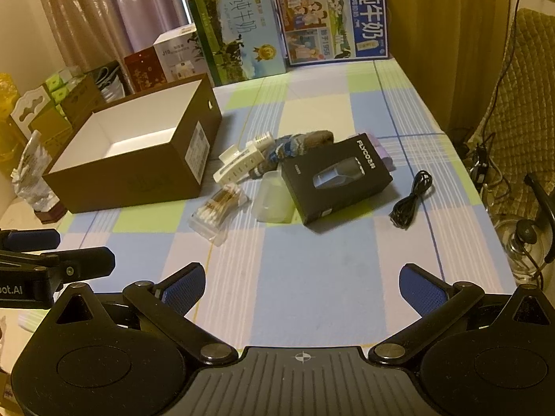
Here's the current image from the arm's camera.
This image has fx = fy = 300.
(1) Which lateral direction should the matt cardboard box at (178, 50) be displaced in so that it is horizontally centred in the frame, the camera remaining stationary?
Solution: Right
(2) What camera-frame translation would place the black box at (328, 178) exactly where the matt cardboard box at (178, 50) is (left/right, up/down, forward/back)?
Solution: 0.357 m left / 0.360 m up / 0.294 m forward
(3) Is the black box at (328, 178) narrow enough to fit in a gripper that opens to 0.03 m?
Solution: No
